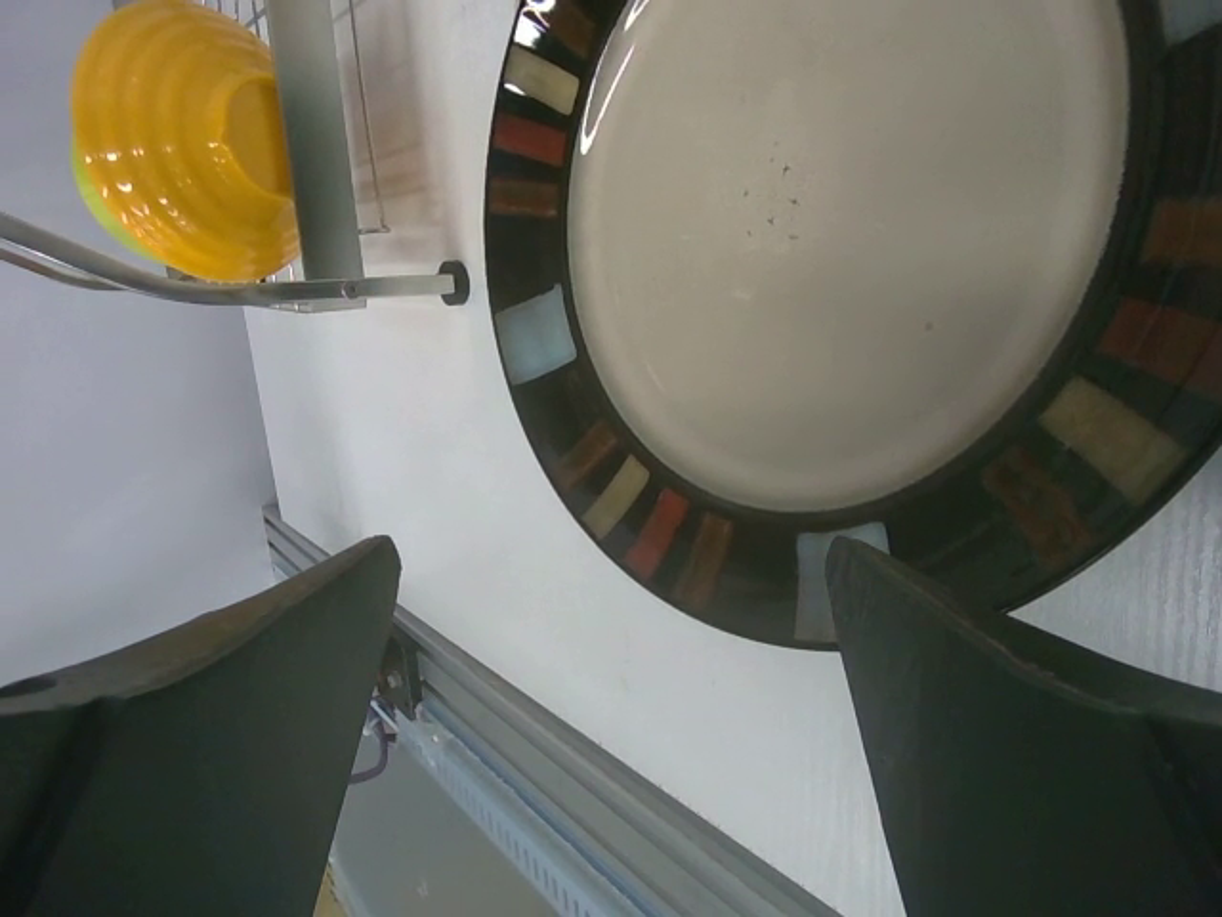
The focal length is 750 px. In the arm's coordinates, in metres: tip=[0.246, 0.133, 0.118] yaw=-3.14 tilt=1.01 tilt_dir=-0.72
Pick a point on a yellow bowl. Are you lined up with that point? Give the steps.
Yellow bowl: pixel (176, 106)
Where the gripper would land, going straight down: (817, 486)
Error right in the image ≈ -0.282 m
Error up in the image ≈ 0.119 m
Image right, in the arm's axes = (cos(yaw), sin(yaw)) = (cos(-3.14), sin(-3.14)) = (-1.000, -0.002)
Image up, in the arm's axes = (-sin(yaw), cos(yaw)) = (0.002, -1.000)
Move = error right × image right + error up × image up = -0.282 × (-1.000, -0.002) + 0.119 × (0.002, -1.000) = (0.282, -0.118) m
Target = tip + move = (0.246, 0.133) + (0.282, -0.118) = (0.528, 0.015) m
Length of the move = √(0.282² + (-0.118)²) = 0.306 m
Lined up (within 0.02 m)? 0.306 ≥ 0.02, so no
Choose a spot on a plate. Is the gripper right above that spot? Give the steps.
Plate: pixel (863, 268)
Where the gripper would land, going straight down: (817, 486)
Error right in the image ≈ 0.004 m
Error up in the image ≈ 0.054 m
Image right, in the arm's axes = (cos(yaw), sin(yaw)) = (cos(-3.14), sin(-3.14)) = (-1.000, -0.002)
Image up, in the arm's axes = (-sin(yaw), cos(yaw)) = (0.002, -1.000)
Move = error right × image right + error up × image up = 0.004 × (-1.000, -0.002) + 0.054 × (0.002, -1.000) = (-0.004, -0.054) m
Target = tip + move = (0.246, 0.133) + (-0.004, -0.054) = (0.242, 0.079) m
Length of the move = √((-0.004)² + (-0.054)²) = 0.054 m
Lined up (within 0.02 m)? 0.054 ≥ 0.02, so no
